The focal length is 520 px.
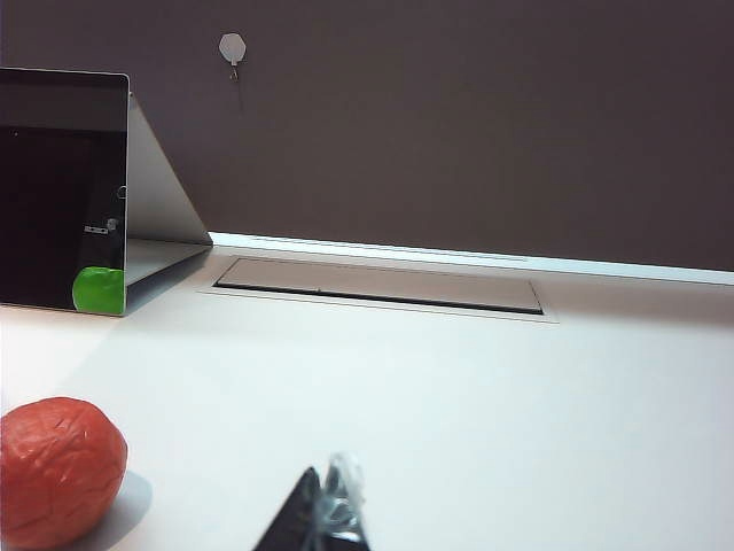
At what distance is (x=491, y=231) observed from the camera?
0.680 metres

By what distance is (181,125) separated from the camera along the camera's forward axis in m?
0.659

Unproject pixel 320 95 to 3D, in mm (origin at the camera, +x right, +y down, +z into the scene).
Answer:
(-64, -213, 626)

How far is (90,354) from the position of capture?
45.5 cm

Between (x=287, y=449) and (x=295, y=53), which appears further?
(x=295, y=53)

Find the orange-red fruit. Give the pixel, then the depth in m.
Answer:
(57,471), 0.257 m

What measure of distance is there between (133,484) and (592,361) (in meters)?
0.390

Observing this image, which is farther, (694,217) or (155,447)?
(694,217)

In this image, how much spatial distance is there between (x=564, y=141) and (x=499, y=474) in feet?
1.396

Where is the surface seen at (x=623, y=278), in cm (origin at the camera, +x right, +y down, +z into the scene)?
(32.5, 0.6, 68.2)

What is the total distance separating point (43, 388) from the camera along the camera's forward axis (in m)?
0.408

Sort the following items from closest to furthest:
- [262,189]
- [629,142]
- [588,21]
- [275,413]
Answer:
[275,413]
[588,21]
[629,142]
[262,189]

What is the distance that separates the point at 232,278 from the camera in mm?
621

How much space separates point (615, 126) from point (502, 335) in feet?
0.955

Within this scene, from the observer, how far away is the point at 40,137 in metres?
0.508

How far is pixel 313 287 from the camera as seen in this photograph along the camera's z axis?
1.993 feet

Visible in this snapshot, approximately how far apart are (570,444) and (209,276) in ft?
1.434

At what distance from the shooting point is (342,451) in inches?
14.08
